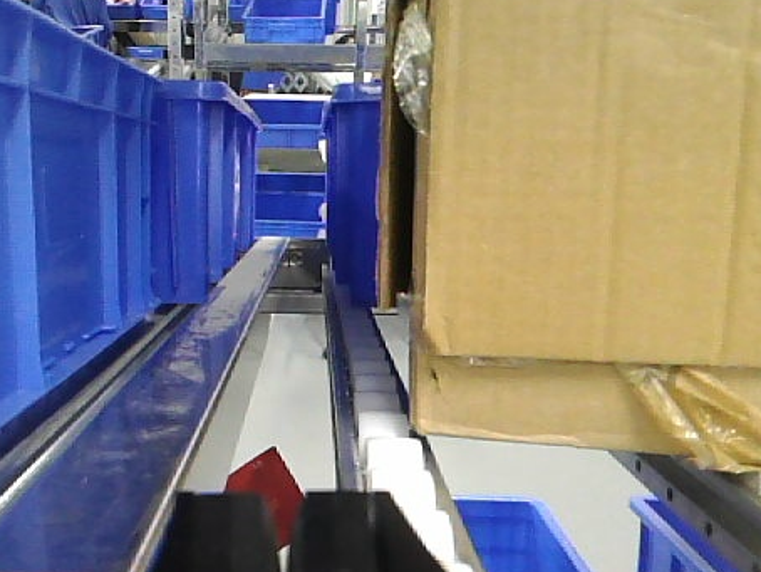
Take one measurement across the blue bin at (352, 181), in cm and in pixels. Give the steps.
Real span ≈ 16.2 cm
Endpoints: (352, 86), (352, 299)
Span in pixels = 299 − 86 = 213 px
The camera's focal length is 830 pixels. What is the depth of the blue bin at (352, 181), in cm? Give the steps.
Depth = focal length × real span / span in pixels = 830 × 16.2 / 213 = 63.1 cm
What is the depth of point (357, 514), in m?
0.105
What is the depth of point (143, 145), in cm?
54.3
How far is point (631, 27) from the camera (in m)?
0.287
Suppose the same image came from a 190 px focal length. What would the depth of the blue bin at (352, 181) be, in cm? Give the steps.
Depth = focal length × real span / span in pixels = 190 × 16.2 / 213 = 14.5 cm
